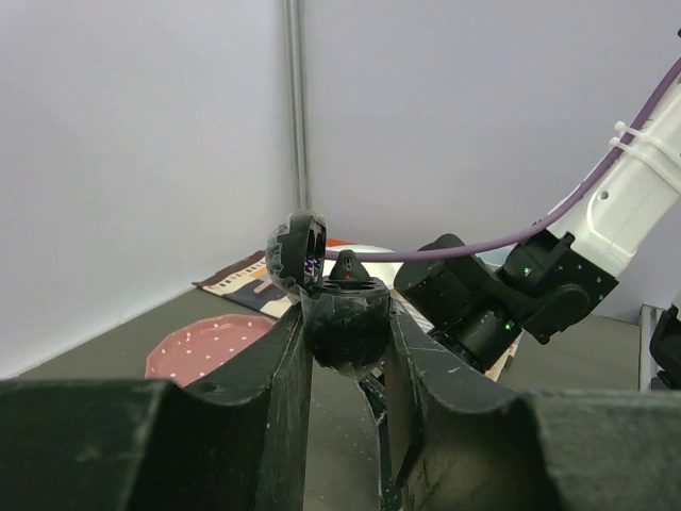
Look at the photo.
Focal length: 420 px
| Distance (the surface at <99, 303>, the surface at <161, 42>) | 429mm |
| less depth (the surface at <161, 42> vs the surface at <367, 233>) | the surface at <161, 42> |
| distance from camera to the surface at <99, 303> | 663mm |
